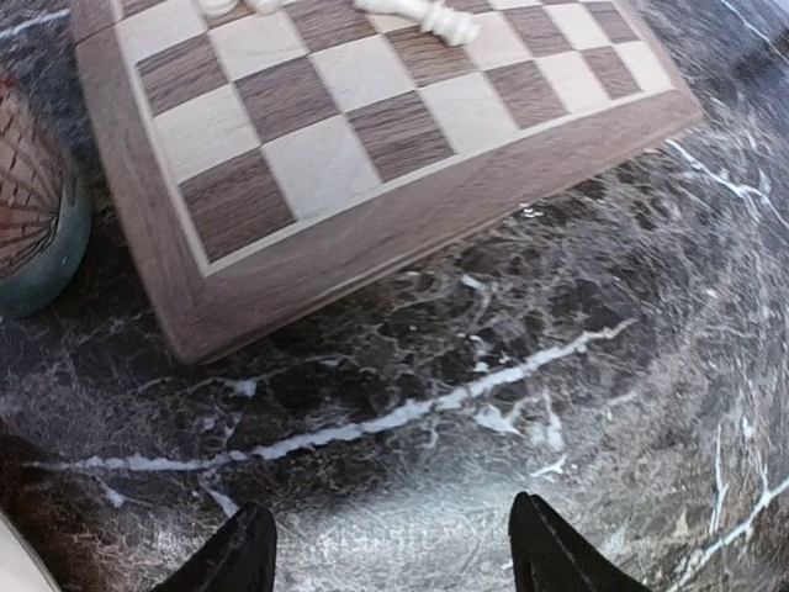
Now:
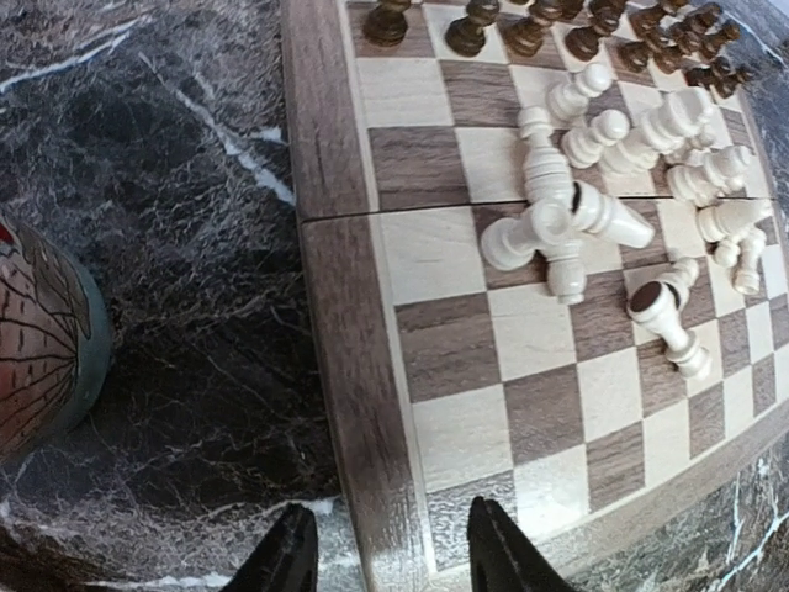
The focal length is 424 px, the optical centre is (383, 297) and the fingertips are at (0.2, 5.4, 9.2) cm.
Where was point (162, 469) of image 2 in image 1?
[103, 340]
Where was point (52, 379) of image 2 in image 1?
[32, 215]
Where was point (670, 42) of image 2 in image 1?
out of view
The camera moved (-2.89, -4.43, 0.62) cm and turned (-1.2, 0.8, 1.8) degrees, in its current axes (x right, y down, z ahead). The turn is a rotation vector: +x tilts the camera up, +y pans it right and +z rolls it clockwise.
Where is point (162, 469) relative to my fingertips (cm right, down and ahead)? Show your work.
Same point in image 1: (103, 340)
Lens distortion: too large to triangulate
Depth ~ 12.8 cm
Right of the camera ~ -7.9 cm
Down from the camera ~ 6.1 cm
From the fingertips = (right, down, depth) - fingertips = (-7.9, 6.1, 12.8) - (0.2, 5.4, 9.2) = (-8.1, 0.7, 3.6) cm
Would the fingertips close on that exact spot? no
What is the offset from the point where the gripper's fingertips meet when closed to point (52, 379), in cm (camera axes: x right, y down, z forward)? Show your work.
Same point in image 1: (32, 215)
Lens distortion: too large to triangulate
Depth ~ 8.6 cm
Right of the camera ~ -8.7 cm
Down from the camera ~ 2.1 cm
From the fingertips = (right, down, depth) - fingertips = (-8.7, 2.1, 8.6) - (0.2, 5.4, 9.2) = (-8.9, -3.3, -0.6) cm
Would the fingertips close on that exact spot? no
